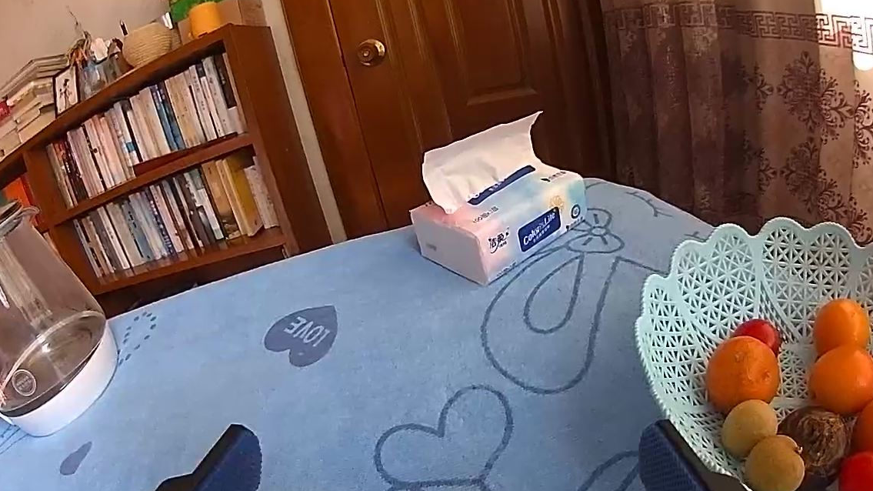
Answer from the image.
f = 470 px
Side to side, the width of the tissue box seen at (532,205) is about 6 cm.
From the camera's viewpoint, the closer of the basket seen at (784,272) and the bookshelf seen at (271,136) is the basket.
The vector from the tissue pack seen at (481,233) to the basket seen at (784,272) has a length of 21 cm.
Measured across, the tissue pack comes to 13 cm.
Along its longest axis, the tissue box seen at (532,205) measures 15 cm.
